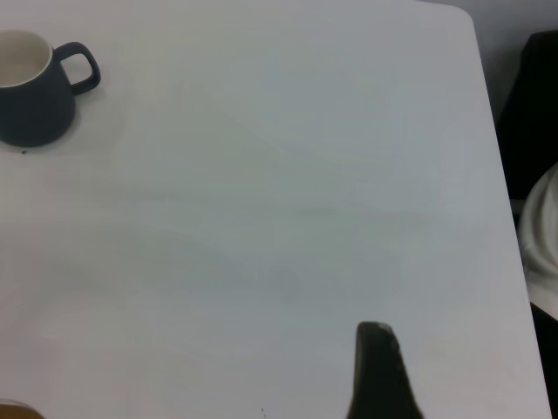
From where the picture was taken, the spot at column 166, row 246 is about 50 cm away.
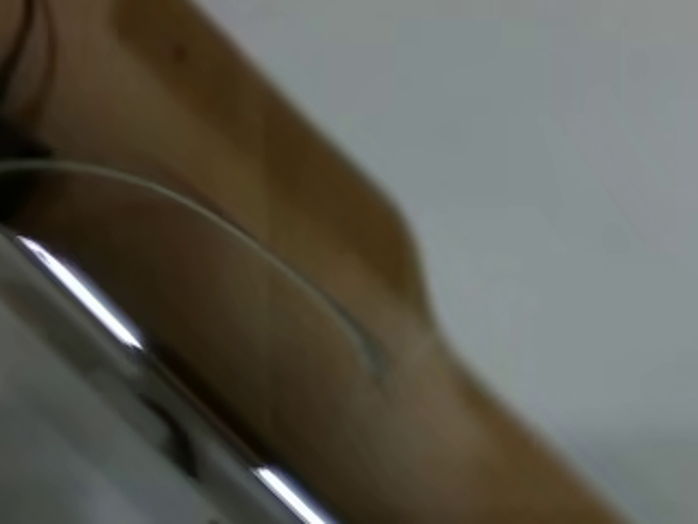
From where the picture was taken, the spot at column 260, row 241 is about 49 cm away.
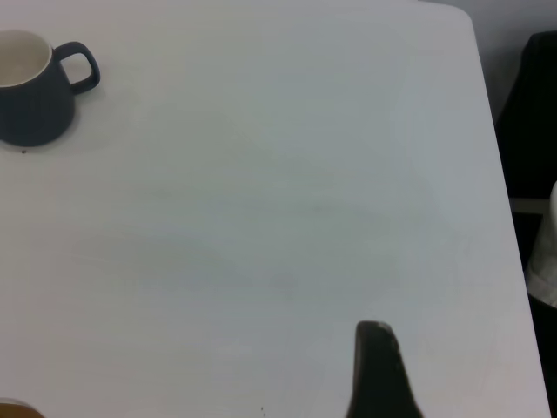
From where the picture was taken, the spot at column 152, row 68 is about 61 cm away.
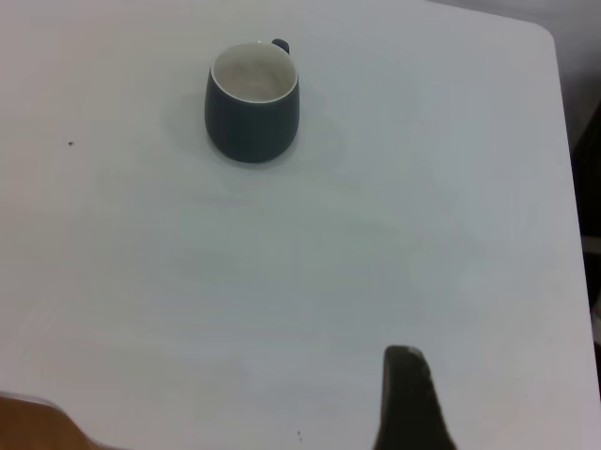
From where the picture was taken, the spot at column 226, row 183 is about 55 cm away.
